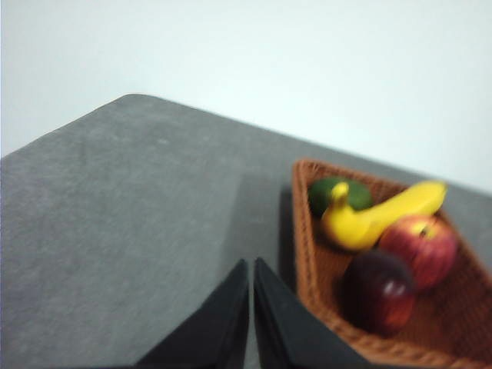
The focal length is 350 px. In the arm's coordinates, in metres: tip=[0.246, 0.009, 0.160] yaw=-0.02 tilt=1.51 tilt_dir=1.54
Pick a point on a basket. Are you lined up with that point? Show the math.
Basket: pixel (307, 254)
Going straight down, the gripper lands: below the image
Error right in the image ≈ 0.064 m
Error up in the image ≈ 0.135 m
Image right, in the arm's axes = (cos(yaw), sin(yaw)) = (cos(-0.02), sin(-0.02)) = (1.000, -0.020)
Image up, in the arm's axes = (-sin(yaw), cos(yaw)) = (0.020, 1.000)
Move = error right · image right + error up · image up = 0.064 · (1.000, -0.020) + 0.135 · (0.020, 1.000) = (0.067, 0.134) m
New position = tip + move = (0.246, 0.009) + (0.067, 0.134) = (0.313, 0.143) m
Length of the move = √(0.067² + 0.134²) = 0.150 m
Lined up (within 0.02 m)? 0.150 ≥ 0.02, so no
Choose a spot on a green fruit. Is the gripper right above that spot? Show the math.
Green fruit: pixel (321, 197)
Going straight down, the gripper lands: below the image
Error right in the image ≈ 0.104 m
Error up in the image ≈ 0.276 m
Image right, in the arm's axes = (cos(yaw), sin(yaw)) = (cos(-0.02), sin(-0.02)) = (1.000, -0.020)
Image up, in the arm's axes = (-sin(yaw), cos(yaw)) = (0.020, 1.000)
Move = error right · image right + error up · image up = 0.104 · (1.000, -0.020) + 0.276 · (0.020, 1.000) = (0.110, 0.274) m
New position = tip + move = (0.246, 0.009) + (0.110, 0.274) = (0.356, 0.283) m
Length of the move = √(0.110² + 0.274²) = 0.295 m
Lined up (within 0.02 m)? 0.295 ≥ 0.02, so no
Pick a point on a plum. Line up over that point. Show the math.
Plum: pixel (378, 290)
Going straight down, the gripper lands: below the image
Error right in the image ≈ 0.122 m
Error up in the image ≈ 0.118 m
Image right, in the arm's axes = (cos(yaw), sin(yaw)) = (cos(-0.02), sin(-0.02)) = (1.000, -0.020)
Image up, in the arm's axes = (-sin(yaw), cos(yaw)) = (0.020, 1.000)
Move = error right · image right + error up · image up = 0.122 · (1.000, -0.020) + 0.118 · (0.020, 1.000) = (0.124, 0.116) m
New position = tip + move = (0.246, 0.009) + (0.124, 0.116) = (0.370, 0.125) m
Length of the move = √(0.124² + 0.116²) = 0.170 m
Already lined up (within 0.02 m)? 0.170 ≥ 0.02, so no
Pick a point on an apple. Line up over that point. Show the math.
Apple: pixel (420, 249)
Going straight down, the gripper lands: below the image
Error right in the image ≈ 0.179 m
Error up in the image ≈ 0.176 m
Image right, in the arm's axes = (cos(yaw), sin(yaw)) = (cos(-0.02), sin(-0.02)) = (1.000, -0.020)
Image up, in the arm's axes = (-sin(yaw), cos(yaw)) = (0.020, 1.000)
Move = error right · image right + error up · image up = 0.179 · (1.000, -0.020) + 0.176 · (0.020, 1.000) = (0.183, 0.172) m
New position = tip + move = (0.246, 0.009) + (0.183, 0.172) = (0.429, 0.181) m
Length of the move = √(0.183² + 0.172²) = 0.251 m
Already lined up (within 0.02 m)? 0.251 ≥ 0.02, so no
